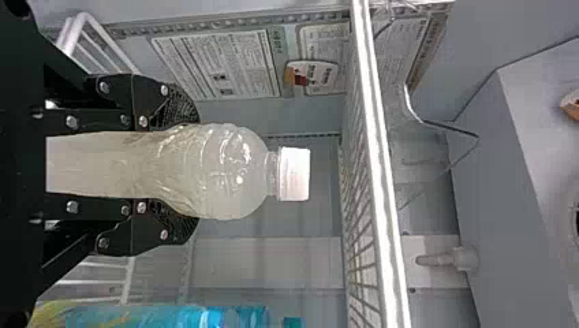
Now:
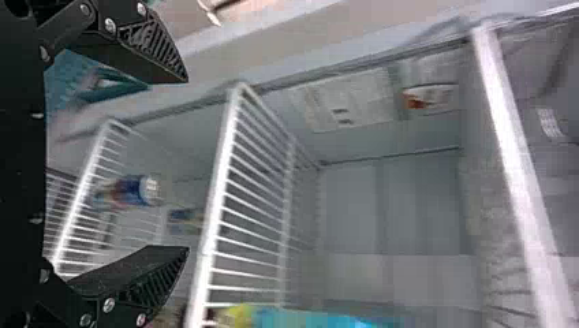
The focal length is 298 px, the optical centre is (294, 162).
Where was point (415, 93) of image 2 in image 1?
[299, 68]
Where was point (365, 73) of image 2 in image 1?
[246, 33]
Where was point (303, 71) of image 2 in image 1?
[172, 17]
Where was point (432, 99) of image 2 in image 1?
[314, 77]
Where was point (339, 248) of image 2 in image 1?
[213, 232]
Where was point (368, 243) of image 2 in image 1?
[244, 227]
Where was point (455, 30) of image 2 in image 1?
[337, 1]
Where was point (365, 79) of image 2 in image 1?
[246, 42]
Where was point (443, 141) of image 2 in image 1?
[324, 125]
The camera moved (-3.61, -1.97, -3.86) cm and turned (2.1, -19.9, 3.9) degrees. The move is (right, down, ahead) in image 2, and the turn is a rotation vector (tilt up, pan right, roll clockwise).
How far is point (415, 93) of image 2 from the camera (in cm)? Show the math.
Match in image 1: (299, 68)
Lens distortion: small
With the camera's turn undone = (299, 68) rotated by (-2.1, 19.9, -3.9) degrees = (400, 70)
Parallax in y = 70 - 93 = -23 px
Pixels from centre = 70 - 162 = -92 px
Depth = (focal length · move down - pixels from centre · move ahead) / parallax = (298 · (-1.97) - (-92) · (-3.86)) / (-23) = (-587.06 - 355.12) / (-23) = -942.18 / (-23) = 41.0 cm
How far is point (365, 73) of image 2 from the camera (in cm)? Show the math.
Match in image 1: (246, 33)
Lens distortion: small
With the camera's turn undone = (246, 33) rotated by (-2.1, 19.9, -3.9) degrees = (342, 46)
Parallax in y = 46 - 73 = -27 px
Pixels from centre = 46 - 162 = -116 px
Depth = (focal length · move down - pixels from centre · move ahead) / parallax = (298 · (-1.97) - (-116) · (-3.86)) / (-27) = (-587.06 - 447.76) / (-27) = -1034.82 / (-27) = 38.3 cm
